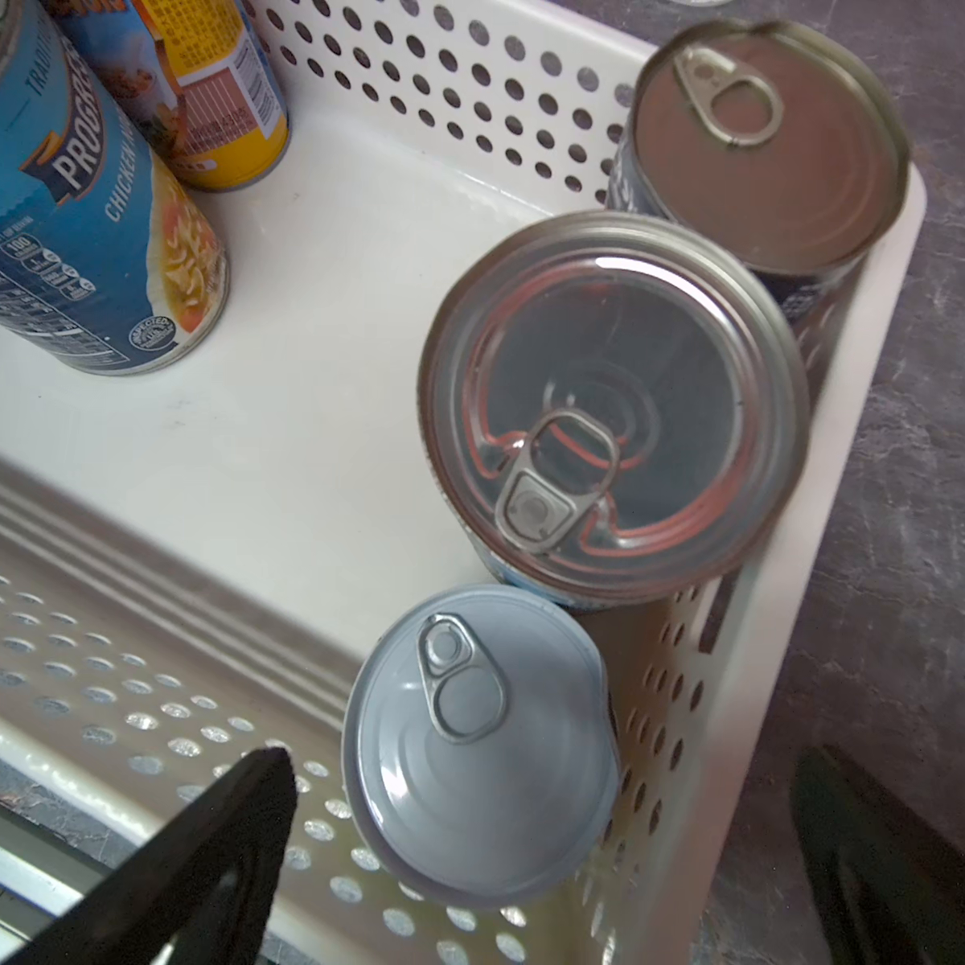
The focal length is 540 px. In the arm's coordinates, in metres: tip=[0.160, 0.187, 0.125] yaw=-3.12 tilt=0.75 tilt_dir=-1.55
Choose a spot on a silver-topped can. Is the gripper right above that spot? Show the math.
Silver-topped can: at (611, 383)
Spot straight below the gripper: (537, 734)
Gap right in the image ≈ 0.017 m
Gap up in the image ≈ 0.075 m
Image right, in the arm's axes = (cos(yaw), sin(yaw)) = (cos(-3.12), sin(-3.12)) = (-1.000, -0.022)
Image up, in the arm's axes = (-sin(yaw), cos(yaw)) = (0.022, -1.000)
Move = gap right * image right + gap up * image up = 0.017 * (-1.000, -0.022) + 0.075 * (0.022, -1.000) = (-0.015, -0.075) m
New position = tip + move = (0.160, 0.187) + (-0.015, -0.075) = (0.145, 0.112) m
Length of the move = sqrt((-0.015)^2 + (-0.075)^2) = 0.076 m
Lined up (within 0.02 m)? 0.076 >= 0.02, so no
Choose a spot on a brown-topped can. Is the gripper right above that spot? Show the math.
Brown-topped can: at (766, 142)
Spot straight below the gripper: (537, 734)
Gap right in the image ≈ 0.059 m
Gap up in the image ≈ 0.140 m
Image right, in the arm's axes = (cos(yaw), sin(yaw)) = (cos(-3.12), sin(-3.12)) = (-1.000, -0.022)
Image up, in the arm's axes = (-sin(yaw), cos(yaw)) = (0.022, -1.000)
Move = gap right * image right + gap up * image up = 0.059 * (-1.000, -0.022) + 0.140 * (0.022, -1.000) = (-0.056, -0.141) m
New position = tip + move = (0.160, 0.187) + (-0.056, -0.141) = (0.104, 0.046) m
Length of the move = sqrt((-0.056)^2 + (-0.141)^2) = 0.152 m
Lined up (within 0.02 m)? 0.152 >= 0.02, so no
